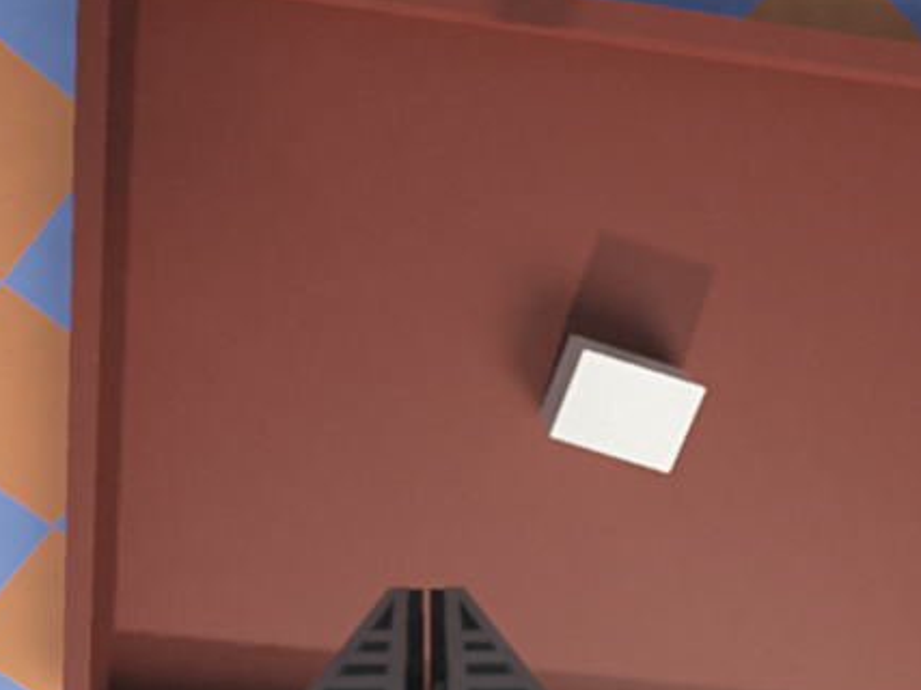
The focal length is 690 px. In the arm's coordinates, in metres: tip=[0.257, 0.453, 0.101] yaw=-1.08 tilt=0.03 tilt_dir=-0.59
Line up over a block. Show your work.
Block: at (620, 404)
Spot straight below the gripper: (420, 453)
Offset right in the picture ≈ 0.040 m
Offset up in the picture ≈ 0.015 m
Picture right, in the arm's axes = (cos(yaw), sin(yaw)) = (cos(-1.08), sin(-1.08)) = (0.471, -0.882)
Picture up, in the arm's axes = (-sin(yaw), cos(yaw)) = (0.882, 0.471)
Move = offset right × picture right + offset up × picture up = 0.040 × (0.471, -0.882) + 0.015 × (0.882, 0.471) = (0.032, -0.028) m
New position = tip + move = (0.257, 0.453) + (0.032, -0.028) = (0.289, 0.425) m
Length of the move = √(0.032² + (-0.028)²) = 0.043 m
Lined up before moving (within 0.02 m)? 0.043 ≥ 0.02, so no
